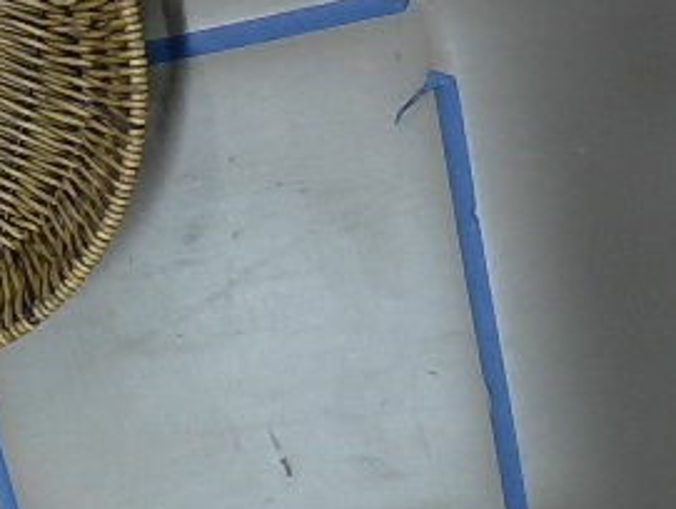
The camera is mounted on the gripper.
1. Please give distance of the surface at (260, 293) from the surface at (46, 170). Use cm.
10.4 cm
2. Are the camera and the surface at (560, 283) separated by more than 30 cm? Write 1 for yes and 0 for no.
1
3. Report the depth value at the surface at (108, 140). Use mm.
479 mm
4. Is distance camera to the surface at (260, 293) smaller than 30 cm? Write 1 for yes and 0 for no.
0
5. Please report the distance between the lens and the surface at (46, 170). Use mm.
497 mm
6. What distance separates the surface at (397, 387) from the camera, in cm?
51.3 cm
